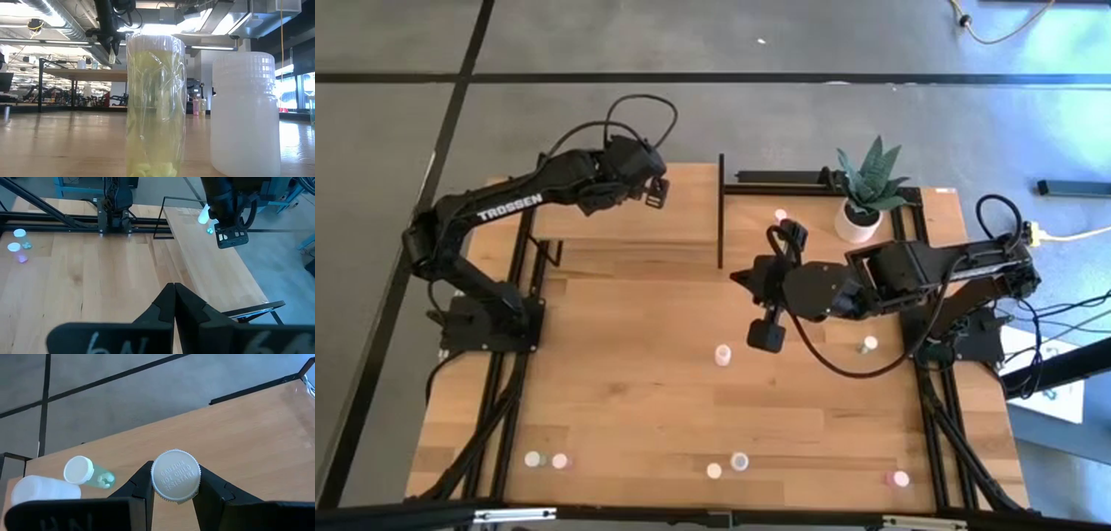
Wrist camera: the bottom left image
I'm curious how wide the white bottle at (175, 476) is.
(1) 1 in
(2) 5 in
(3) 3 in
(4) 2 in
Answer: 1
From where this photo was taken, how far away is the white bottle at (175, 476)?
(1) 5 in
(2) 3 in
Answer: 2
